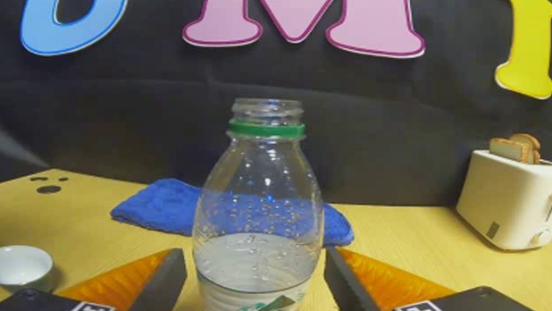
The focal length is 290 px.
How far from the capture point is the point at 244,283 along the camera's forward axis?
0.131 m

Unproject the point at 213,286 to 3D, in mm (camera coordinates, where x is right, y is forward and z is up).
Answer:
(-31, 137, -77)

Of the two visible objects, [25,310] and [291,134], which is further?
[291,134]

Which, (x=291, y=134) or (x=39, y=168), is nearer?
(x=291, y=134)

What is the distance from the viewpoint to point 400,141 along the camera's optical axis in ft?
1.655

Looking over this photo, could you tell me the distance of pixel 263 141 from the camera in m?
0.137

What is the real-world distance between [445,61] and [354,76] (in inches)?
7.31

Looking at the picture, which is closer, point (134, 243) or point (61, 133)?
point (134, 243)

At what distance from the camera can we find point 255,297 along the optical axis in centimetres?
13.3

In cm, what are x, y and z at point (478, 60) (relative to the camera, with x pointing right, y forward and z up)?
(39.7, 44.5, 21.4)

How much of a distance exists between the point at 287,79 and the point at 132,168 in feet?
1.208

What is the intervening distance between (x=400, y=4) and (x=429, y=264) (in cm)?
46.8

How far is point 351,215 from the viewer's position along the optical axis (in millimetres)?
495

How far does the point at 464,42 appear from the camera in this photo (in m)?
0.436

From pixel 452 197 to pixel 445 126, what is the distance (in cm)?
17.5

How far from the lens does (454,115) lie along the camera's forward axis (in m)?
0.481

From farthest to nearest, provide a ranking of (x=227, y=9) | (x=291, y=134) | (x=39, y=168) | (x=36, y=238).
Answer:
(x=39, y=168)
(x=227, y=9)
(x=36, y=238)
(x=291, y=134)

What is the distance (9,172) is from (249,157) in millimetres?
777

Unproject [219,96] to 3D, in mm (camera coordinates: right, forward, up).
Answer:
(-96, 495, 119)

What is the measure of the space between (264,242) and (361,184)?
0.441 meters

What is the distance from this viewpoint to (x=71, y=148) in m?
0.547

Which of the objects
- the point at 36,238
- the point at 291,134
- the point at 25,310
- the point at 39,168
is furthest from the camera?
the point at 39,168

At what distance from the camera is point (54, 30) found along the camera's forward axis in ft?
1.422
